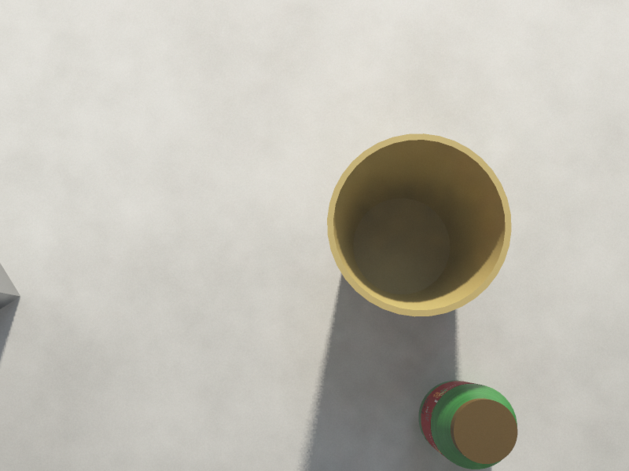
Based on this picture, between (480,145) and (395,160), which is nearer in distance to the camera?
(395,160)

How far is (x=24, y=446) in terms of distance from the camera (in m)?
0.642

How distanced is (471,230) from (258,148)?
13.8 cm

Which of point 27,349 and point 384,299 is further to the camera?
point 27,349

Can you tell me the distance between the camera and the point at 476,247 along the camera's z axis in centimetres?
58.8

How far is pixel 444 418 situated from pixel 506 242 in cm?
9.2

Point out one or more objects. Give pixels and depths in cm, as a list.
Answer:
- bottle (468,424): 53.0 cm

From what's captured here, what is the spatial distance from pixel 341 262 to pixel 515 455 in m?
0.183

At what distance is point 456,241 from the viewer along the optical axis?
2.080ft

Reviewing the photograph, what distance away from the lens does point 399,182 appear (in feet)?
2.028

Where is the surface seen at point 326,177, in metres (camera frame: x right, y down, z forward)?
(0.007, -0.034, 0.658)

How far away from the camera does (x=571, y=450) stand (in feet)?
2.104

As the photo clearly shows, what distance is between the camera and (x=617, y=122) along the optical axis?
0.661 m

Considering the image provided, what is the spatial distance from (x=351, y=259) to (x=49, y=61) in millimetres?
216

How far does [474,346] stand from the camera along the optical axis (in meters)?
0.647

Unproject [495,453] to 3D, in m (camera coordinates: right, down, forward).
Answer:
(0.085, 0.102, 0.529)

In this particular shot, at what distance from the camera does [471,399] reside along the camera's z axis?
54.4 centimetres
